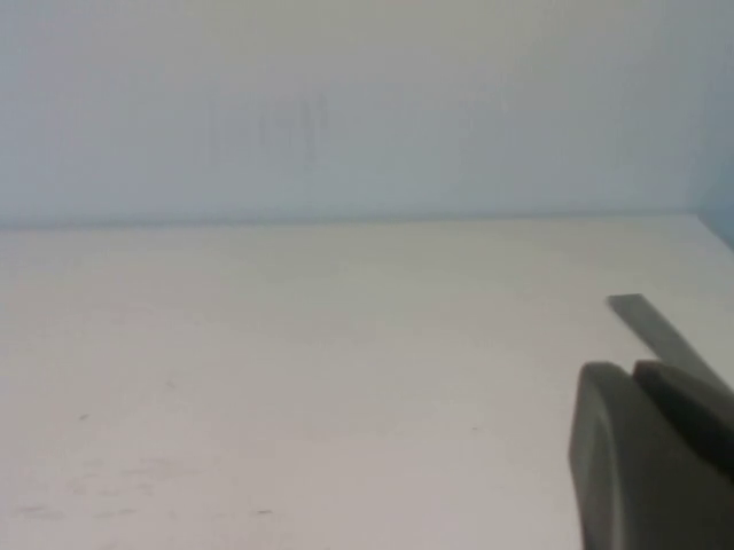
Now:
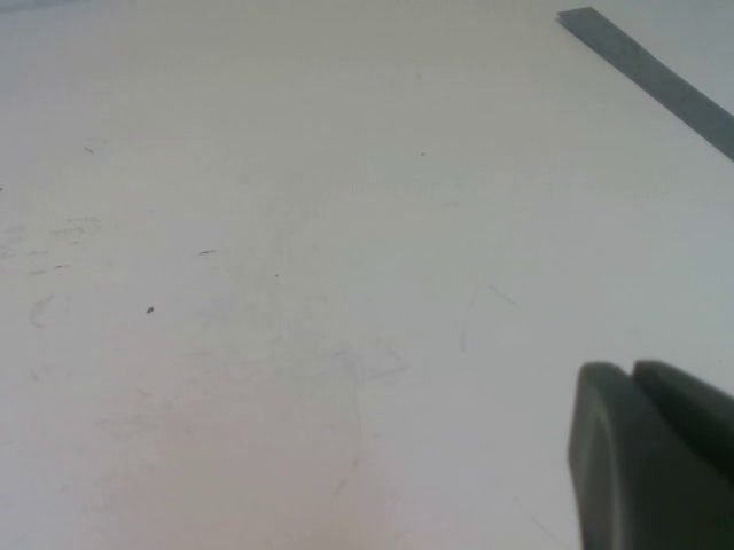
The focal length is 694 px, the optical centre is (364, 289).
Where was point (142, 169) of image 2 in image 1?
[214, 412]
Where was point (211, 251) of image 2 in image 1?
[267, 510]
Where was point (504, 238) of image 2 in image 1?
[551, 532]
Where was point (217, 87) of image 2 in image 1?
[291, 335]
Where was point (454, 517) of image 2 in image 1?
out of view
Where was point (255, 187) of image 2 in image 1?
[315, 443]
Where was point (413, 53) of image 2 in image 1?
[471, 320]
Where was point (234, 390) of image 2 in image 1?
out of view
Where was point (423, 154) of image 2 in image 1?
[476, 426]
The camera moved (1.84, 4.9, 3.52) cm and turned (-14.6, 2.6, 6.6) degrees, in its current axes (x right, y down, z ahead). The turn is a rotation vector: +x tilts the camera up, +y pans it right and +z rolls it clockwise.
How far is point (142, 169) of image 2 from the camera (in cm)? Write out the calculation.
Match in image 1: (214, 412)
Lens distortion: small
Corrected for the turn = (214, 412) rotated by (14.6, -2.6, -6.6) degrees = (188, 253)
Shift in y = 253 - 169 = 84 px
Pixels from centre = 253 - 289 = -36 px
Depth = (focal length * move down - pixels from centre * move ahead) / shift = (694 * 4.9 - (-36) * 3.52) / 84 = (3400.6 - (-126.72)) / 84 = 3527.32 / 84 = 42.0 cm
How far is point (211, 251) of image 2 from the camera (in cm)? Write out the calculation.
Match in image 1: (267, 510)
Lens distortion: small
Corrected for the turn = (267, 510) rotated by (14.6, -2.6, -6.6) degrees = (255, 338)
Shift in y = 338 - 251 = 87 px
Pixels from centre = 338 - 289 = 49 px
Depth = (focal length * move down - pixels from centre * move ahead) / shift = (694 * 4.9 - 49 * 3.52) / 87 = (3400.6 - 172.48) / 87 = 3228.12 / 87 = 37.1 cm
